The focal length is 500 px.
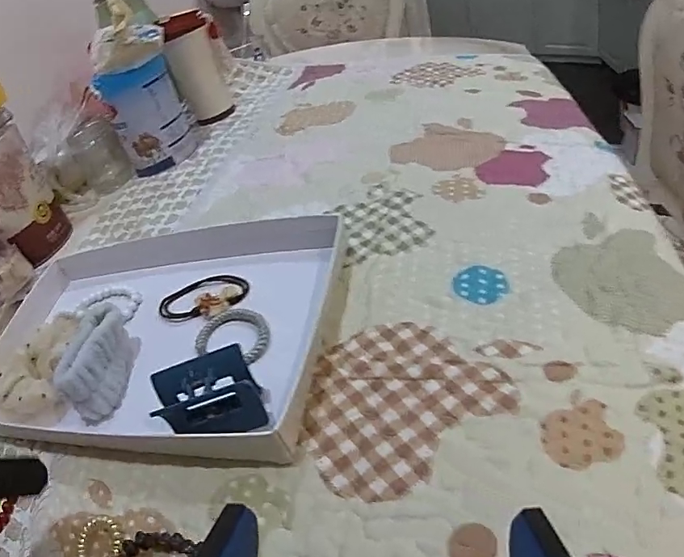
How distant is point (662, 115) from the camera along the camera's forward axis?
772mm

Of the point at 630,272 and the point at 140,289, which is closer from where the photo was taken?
the point at 630,272

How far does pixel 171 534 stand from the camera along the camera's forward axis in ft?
0.83

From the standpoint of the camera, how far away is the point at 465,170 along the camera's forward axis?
0.48 metres

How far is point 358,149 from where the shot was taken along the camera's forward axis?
56.5 cm

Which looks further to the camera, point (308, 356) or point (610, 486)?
point (308, 356)

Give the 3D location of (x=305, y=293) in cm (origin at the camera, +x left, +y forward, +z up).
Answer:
(2.8, 38.6, -1.2)

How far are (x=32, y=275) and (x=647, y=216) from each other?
67.2 centimetres

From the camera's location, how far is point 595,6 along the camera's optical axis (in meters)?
2.62

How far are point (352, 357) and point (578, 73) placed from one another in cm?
327.4

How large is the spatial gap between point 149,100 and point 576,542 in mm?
673

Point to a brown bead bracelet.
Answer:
(154, 542)

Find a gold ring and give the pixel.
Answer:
[94, 542]

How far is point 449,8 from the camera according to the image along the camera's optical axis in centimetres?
288.0

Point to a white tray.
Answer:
[313,312]

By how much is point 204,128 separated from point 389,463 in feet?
2.17

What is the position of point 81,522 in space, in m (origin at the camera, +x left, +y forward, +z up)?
(0.183, 0.273, -0.154)

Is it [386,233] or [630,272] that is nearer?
[630,272]

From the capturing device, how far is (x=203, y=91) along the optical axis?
730 mm

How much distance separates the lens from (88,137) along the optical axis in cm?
64.9
